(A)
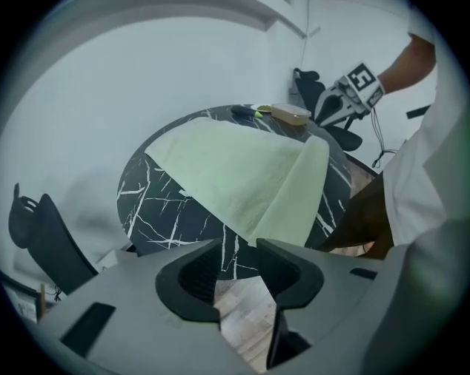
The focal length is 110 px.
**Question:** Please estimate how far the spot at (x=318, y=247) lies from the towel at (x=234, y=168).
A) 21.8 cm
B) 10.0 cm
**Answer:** A

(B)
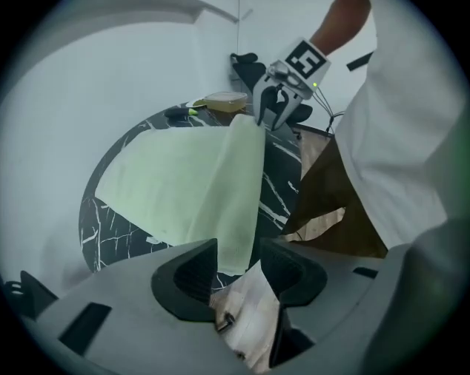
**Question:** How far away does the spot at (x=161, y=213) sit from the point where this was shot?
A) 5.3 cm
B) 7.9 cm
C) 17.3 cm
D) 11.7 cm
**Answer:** C

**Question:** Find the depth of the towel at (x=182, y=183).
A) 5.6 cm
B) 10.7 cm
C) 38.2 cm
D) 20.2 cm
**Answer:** D

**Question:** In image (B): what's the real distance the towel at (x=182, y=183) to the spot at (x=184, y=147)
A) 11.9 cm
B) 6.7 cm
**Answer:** A

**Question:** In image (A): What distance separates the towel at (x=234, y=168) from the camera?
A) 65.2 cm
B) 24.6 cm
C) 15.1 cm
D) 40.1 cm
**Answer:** B

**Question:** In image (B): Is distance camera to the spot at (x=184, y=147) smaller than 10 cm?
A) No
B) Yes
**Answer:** A

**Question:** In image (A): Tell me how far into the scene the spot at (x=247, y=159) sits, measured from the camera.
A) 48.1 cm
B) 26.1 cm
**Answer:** B

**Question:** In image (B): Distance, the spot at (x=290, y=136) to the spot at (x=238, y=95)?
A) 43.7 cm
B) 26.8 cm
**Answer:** B

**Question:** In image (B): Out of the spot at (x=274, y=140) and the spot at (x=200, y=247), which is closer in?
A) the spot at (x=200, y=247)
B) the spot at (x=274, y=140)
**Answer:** A

